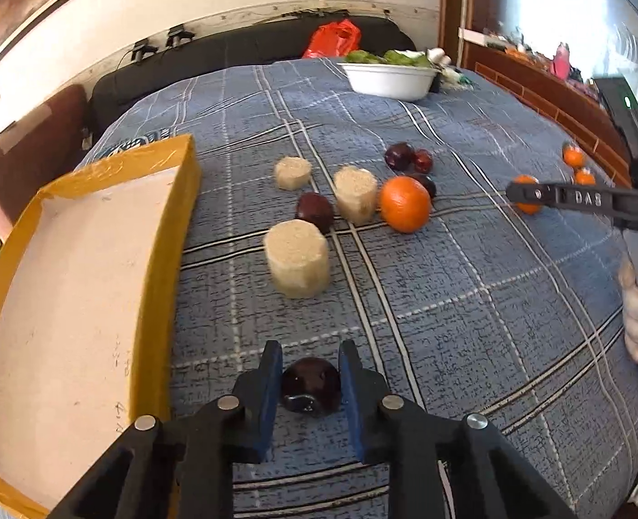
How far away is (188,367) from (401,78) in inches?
15.08

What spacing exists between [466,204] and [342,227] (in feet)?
0.371

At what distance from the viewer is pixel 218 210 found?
21.7 cm

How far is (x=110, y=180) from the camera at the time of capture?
237mm

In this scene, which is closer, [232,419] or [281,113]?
[232,419]

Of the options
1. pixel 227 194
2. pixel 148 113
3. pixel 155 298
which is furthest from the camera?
pixel 148 113

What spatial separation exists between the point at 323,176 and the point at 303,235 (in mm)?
108

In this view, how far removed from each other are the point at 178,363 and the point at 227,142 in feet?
0.835

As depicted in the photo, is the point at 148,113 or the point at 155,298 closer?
the point at 155,298

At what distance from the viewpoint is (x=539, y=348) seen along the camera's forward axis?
0.127 metres

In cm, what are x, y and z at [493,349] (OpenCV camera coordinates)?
(10.2, 5.0, 13.2)

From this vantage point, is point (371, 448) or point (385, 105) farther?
point (385, 105)

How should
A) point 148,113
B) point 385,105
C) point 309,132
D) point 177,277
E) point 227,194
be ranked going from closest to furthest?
point 177,277
point 227,194
point 309,132
point 385,105
point 148,113

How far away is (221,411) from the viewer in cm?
6.8

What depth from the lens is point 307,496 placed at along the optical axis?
9.1cm

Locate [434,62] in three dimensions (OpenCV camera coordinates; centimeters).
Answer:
(21.4, -36.5, 38.6)

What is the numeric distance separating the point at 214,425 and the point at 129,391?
0.060 metres

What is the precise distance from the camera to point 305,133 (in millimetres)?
284

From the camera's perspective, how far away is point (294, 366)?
0.112 meters

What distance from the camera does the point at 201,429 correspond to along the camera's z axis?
0.060m

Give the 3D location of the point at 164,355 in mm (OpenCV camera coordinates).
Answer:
(-84, 51, 128)

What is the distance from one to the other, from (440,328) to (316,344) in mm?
71

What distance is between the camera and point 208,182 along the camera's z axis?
24.4cm
